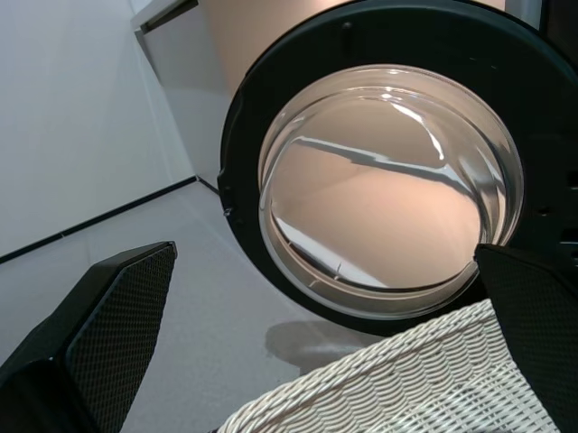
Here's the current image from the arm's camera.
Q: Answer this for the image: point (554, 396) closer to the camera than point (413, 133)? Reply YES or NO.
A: YES.
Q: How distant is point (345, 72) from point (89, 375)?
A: About 0.328 m.
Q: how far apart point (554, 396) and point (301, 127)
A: About 0.314 m.
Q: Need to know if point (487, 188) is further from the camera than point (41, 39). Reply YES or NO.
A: NO.
